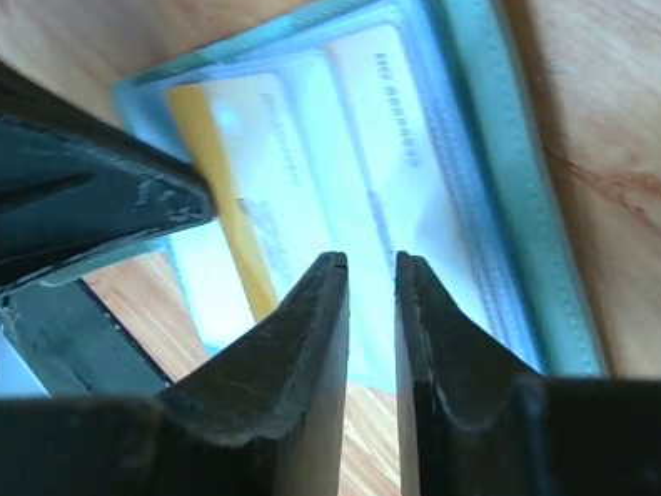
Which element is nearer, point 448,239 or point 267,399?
point 267,399

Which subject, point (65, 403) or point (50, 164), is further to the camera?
point (50, 164)

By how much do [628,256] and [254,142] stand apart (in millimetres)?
98

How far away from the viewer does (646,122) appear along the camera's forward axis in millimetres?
123

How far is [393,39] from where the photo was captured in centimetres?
14.1

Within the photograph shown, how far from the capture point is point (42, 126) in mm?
190

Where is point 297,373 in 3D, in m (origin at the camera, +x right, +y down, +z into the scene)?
(-0.004, 0.015, 0.086)

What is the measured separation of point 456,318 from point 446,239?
0.176ft

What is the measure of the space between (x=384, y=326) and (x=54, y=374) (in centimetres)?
28.6

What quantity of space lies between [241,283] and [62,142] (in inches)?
2.63

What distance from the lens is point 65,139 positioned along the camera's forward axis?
0.636 feet

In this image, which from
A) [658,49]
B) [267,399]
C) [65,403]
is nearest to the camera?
[65,403]

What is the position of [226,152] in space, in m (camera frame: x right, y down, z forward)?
(-0.029, -0.027, 0.200)

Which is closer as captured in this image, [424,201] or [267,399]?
[267,399]

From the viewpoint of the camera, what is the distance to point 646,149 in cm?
12.5

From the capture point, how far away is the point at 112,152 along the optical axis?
200 millimetres

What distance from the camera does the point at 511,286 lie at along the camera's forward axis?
149mm

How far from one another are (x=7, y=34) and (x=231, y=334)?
0.16 metres

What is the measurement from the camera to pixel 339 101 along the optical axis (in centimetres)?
16.0

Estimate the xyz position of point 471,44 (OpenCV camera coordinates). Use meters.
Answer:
(0.027, -0.039, 0.134)

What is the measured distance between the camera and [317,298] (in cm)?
11.4

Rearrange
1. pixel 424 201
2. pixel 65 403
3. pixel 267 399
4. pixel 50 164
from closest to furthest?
pixel 65 403 → pixel 267 399 → pixel 424 201 → pixel 50 164

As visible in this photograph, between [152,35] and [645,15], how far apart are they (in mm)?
154
